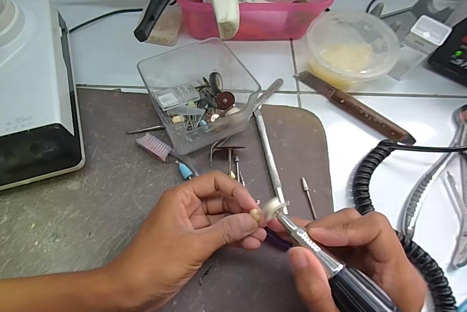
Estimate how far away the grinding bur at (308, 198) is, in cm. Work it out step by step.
Opposite edges: (302, 177), (314, 219)
Real size across the view ≈ 4.6 cm
Size in pixels = √((314 − 302)² + (219 − 177)²) = 44 px
Focal length ≈ 260 px
Depth = focal length × real size / size in pixels = 260 × 4.6 / 44 = 27.2 cm
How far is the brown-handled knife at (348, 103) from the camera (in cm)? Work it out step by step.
Opposite edges: (299, 73), (412, 144)
Real size across the view ≈ 16.1 cm
Size in pixels = √((412 − 299)² + (144 − 73)²) = 133 px
Depth = focal length × real size / size in pixels = 260 × 16.1 / 133 = 31.5 cm
